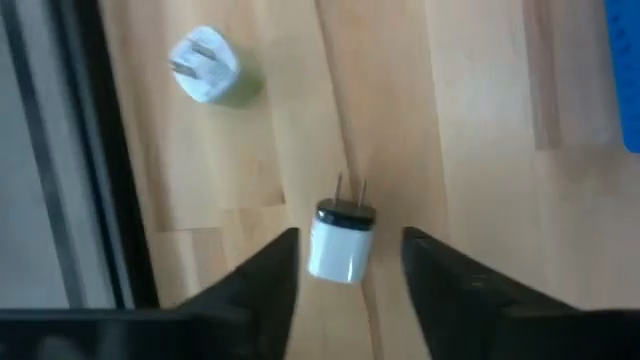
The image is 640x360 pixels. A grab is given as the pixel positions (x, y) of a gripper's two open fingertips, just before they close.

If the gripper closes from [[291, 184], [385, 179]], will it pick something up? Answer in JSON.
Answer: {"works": false, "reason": "slips"}

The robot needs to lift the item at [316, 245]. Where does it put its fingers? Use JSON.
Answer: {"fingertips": [[297, 225], [394, 242]]}

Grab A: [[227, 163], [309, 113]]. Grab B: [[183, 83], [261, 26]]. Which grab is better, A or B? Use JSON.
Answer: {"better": "B", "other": "misses"}

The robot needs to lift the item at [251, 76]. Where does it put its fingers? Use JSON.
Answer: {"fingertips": [[215, 124], [248, 24]]}

